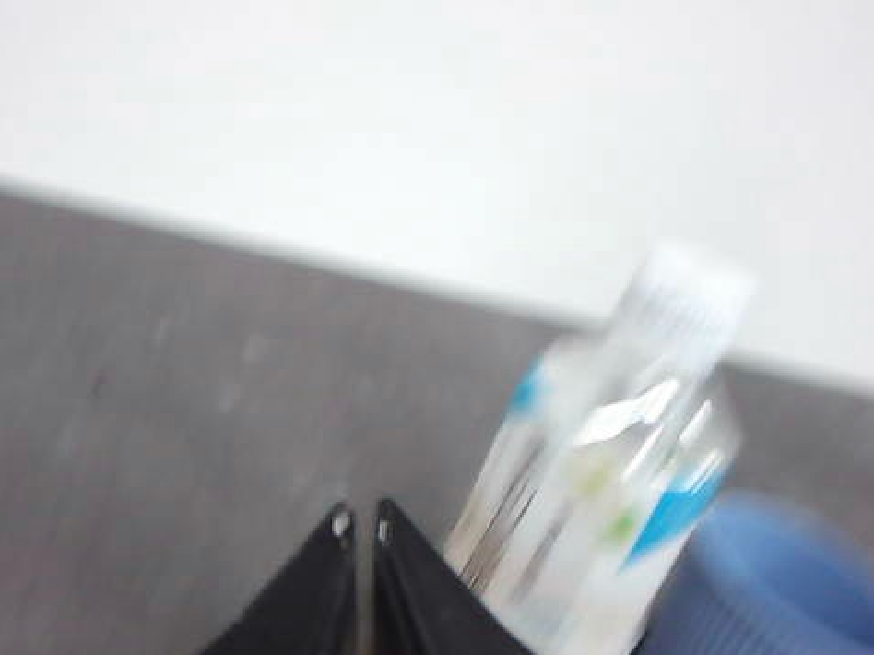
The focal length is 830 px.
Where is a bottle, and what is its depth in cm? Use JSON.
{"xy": [613, 452], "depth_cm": 22.1}
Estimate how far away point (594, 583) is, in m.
0.23
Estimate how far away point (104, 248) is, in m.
0.64
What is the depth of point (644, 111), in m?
0.74
